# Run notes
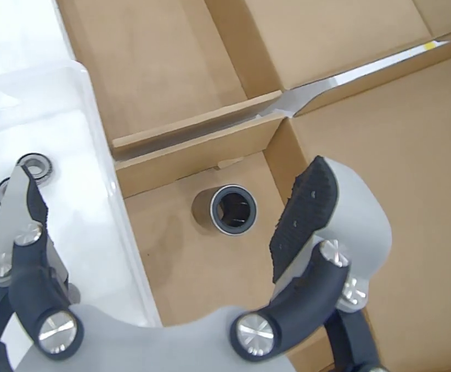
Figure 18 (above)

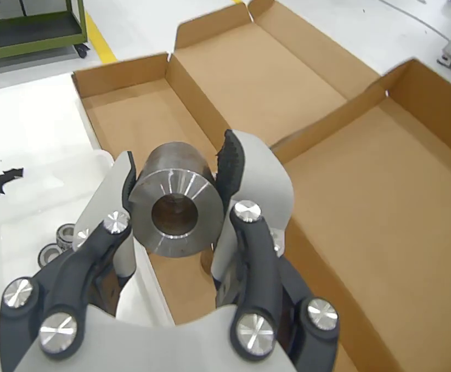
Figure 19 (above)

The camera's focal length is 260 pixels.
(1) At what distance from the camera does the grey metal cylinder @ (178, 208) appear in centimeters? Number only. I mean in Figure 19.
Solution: 11.0
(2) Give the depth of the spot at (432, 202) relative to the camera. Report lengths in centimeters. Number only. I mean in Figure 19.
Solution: 34.4
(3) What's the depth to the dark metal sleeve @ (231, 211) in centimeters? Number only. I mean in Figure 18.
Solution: 30.5
